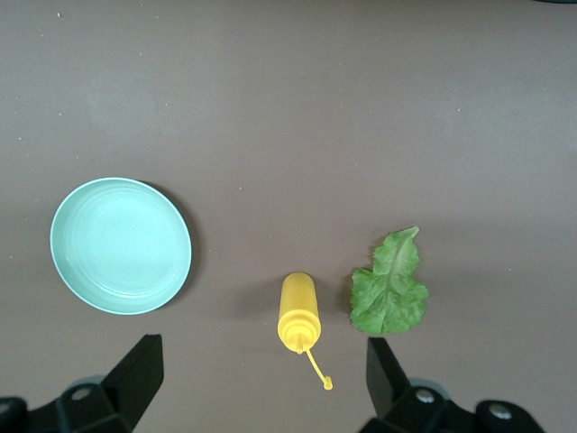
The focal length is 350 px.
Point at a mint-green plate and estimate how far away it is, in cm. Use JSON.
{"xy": [121, 247], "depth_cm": 50.5}
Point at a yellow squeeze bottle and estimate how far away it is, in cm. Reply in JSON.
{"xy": [299, 322], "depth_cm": 37.1}
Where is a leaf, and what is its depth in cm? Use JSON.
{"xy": [388, 299], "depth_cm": 50.5}
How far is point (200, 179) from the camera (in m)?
0.49
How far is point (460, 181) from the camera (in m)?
0.48
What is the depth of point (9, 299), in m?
0.53
